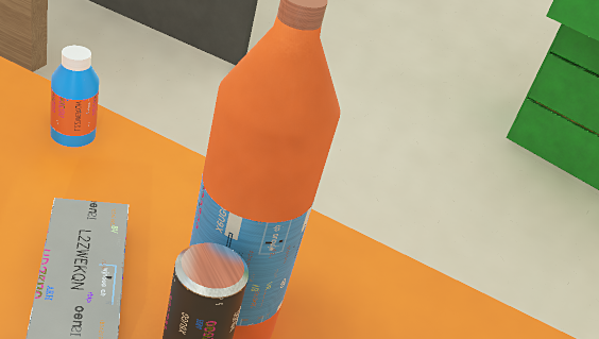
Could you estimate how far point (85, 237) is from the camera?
648 millimetres

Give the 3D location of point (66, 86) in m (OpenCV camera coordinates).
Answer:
(-0.242, -0.086, 0.757)

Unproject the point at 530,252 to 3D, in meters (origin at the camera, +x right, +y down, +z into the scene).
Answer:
(0.581, 0.209, 1.919)

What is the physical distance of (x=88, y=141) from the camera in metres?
0.809

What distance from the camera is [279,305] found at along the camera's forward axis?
626 mm

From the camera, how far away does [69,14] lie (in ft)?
7.770

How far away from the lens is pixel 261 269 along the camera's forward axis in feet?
1.862

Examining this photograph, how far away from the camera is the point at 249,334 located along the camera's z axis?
2.019ft

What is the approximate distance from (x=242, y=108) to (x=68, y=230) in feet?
0.817

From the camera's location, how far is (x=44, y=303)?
580 millimetres

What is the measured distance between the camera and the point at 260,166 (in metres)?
0.507

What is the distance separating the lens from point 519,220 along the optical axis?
2018mm

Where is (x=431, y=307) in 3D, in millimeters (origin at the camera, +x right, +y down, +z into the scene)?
(128, 134, 732)
